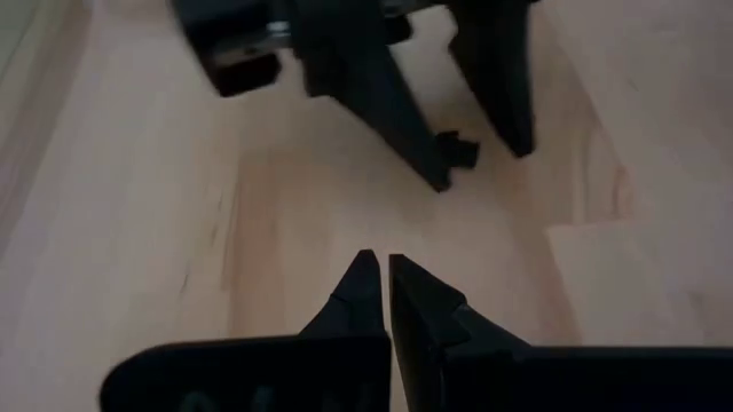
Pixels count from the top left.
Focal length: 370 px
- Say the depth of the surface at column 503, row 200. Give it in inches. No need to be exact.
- 7 in.
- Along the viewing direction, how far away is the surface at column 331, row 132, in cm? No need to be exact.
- 19 cm.
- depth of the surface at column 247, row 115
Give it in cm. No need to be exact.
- 20 cm.
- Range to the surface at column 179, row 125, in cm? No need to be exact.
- 20 cm.
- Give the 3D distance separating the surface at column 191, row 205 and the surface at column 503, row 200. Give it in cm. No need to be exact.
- 15 cm.
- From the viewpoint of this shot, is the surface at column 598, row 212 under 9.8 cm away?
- No.
